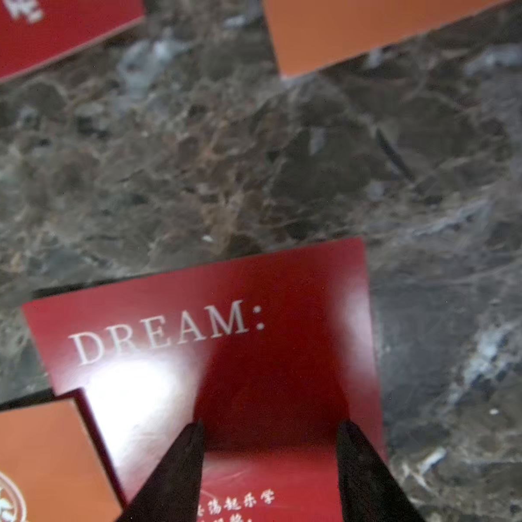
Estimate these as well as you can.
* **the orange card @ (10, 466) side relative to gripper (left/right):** left
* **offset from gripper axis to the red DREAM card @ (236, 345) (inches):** left: 0.4; up: 1.1
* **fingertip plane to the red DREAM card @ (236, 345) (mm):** 7
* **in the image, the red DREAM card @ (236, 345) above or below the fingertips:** above
